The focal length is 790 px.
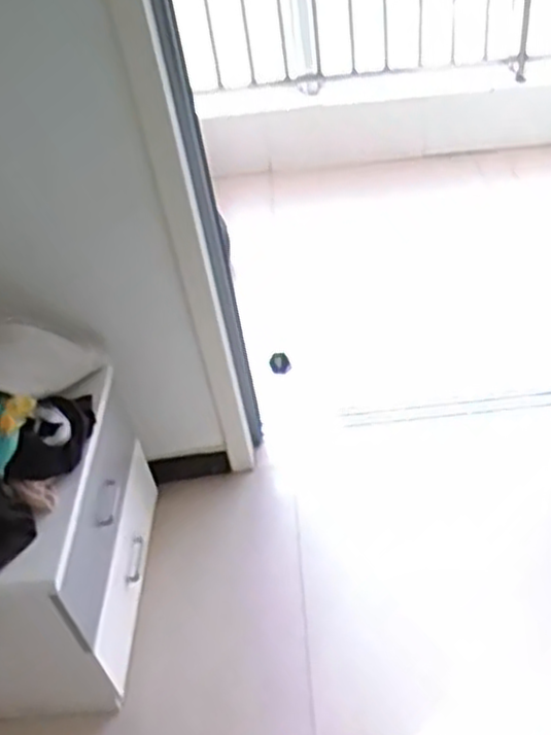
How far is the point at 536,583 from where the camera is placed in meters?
1.609

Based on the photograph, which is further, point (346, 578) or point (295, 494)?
point (295, 494)

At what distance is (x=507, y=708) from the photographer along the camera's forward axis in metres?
1.408

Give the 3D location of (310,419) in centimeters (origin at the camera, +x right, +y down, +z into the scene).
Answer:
(9.7, 14.4, 216.8)

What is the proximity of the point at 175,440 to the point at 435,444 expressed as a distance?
635 mm

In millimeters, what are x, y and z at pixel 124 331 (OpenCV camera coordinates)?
(-327, -75, 1788)

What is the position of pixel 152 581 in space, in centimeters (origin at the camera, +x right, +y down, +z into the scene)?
(-26.7, 47.2, 177.3)

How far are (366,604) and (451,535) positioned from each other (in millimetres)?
255

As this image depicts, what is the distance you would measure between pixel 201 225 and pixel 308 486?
698 mm

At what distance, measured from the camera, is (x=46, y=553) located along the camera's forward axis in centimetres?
133.0

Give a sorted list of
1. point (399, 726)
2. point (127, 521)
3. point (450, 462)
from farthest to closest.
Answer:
1. point (450, 462)
2. point (127, 521)
3. point (399, 726)

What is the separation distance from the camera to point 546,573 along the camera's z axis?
162.9cm

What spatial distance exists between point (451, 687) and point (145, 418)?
90.6cm

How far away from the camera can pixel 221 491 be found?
197.0cm

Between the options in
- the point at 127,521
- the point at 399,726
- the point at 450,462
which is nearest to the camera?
the point at 399,726

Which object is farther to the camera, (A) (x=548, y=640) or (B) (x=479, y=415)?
(B) (x=479, y=415)

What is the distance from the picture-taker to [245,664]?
5.311 feet

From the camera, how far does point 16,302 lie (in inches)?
64.74

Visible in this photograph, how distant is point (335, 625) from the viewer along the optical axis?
165.6 centimetres

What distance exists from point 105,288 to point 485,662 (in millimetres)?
1091

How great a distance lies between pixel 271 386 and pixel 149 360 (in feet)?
1.620

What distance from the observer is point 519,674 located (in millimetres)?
1463

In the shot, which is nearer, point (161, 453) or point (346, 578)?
point (346, 578)
